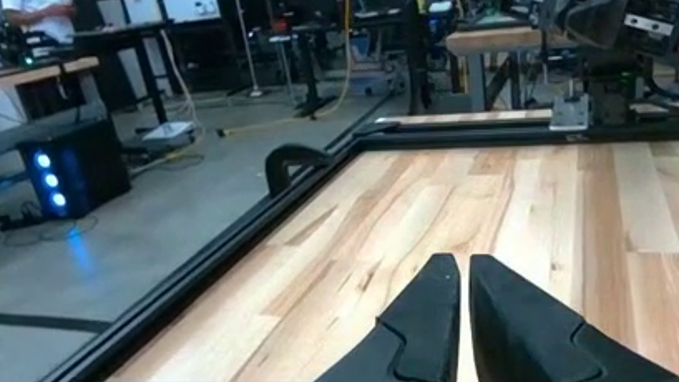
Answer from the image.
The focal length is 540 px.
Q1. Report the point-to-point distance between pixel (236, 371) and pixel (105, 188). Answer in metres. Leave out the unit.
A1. 2.8

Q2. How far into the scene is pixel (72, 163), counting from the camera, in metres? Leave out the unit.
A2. 2.7

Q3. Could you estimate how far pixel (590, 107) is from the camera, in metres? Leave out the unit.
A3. 0.6

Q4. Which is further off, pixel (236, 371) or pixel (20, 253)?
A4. pixel (20, 253)

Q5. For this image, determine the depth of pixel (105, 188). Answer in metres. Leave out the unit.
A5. 2.9

